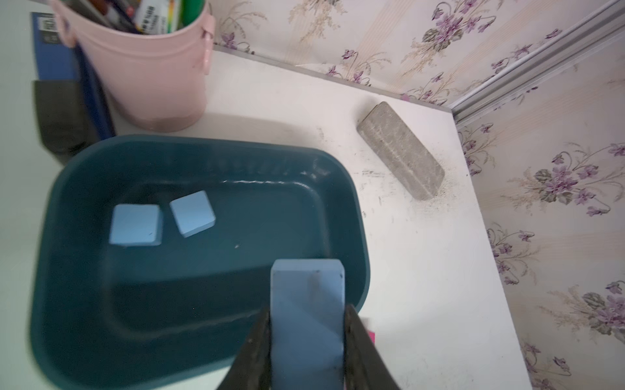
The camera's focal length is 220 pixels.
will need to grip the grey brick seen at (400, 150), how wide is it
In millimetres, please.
69 mm

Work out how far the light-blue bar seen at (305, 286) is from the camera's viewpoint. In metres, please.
0.080 m

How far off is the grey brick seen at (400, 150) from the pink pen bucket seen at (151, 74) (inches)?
12.5 in

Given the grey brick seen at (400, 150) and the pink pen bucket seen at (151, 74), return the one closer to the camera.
the pink pen bucket

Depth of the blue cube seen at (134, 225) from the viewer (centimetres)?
18.1 cm

